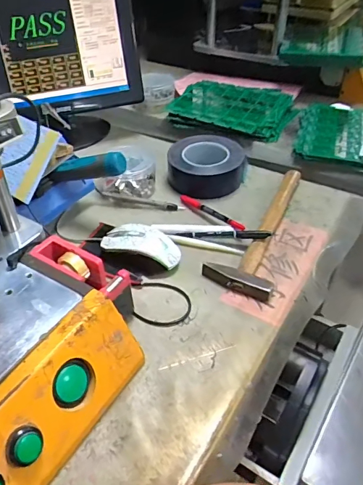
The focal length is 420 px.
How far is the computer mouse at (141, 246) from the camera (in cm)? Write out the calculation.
Opposite edges: (103, 236), (181, 260)
Physical span parallel to the image plane ≈ 11.6 cm
Span in the image = √((181 - 103)² + (260 - 236)²) = 82 px
Distance = focal length · physical span / span in the image = 420 · 11.6 / 82 = 59.4 cm
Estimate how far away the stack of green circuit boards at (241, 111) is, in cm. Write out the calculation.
Opposite edges: (177, 96), (291, 120)
Physical span parallel to the image plane ≈ 26.7 cm
Span in the image = √((291 - 177)² + (120 - 96)²) = 116 px
Distance = focal length · physical span / span in the image = 420 · 26.7 / 116 = 96.7 cm
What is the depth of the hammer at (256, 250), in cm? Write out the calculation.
Opposite edges: (293, 170), (261, 302)
Physical span parallel to the image plane ≈ 20.8 cm
Span in the image = √((293 - 261)² + (302 - 170)²) = 136 px
Distance = focal length · physical span / span in the image = 420 · 20.8 / 136 = 64.2 cm
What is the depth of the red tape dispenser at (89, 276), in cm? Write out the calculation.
Opposite edges: (34, 245), (133, 312)
Physical span parallel to the image plane ≈ 14.7 cm
Span in the image = √((133 - 34)² + (312 - 245)²) = 120 px
Distance = focal length · physical span / span in the image = 420 · 14.7 / 120 = 51.5 cm
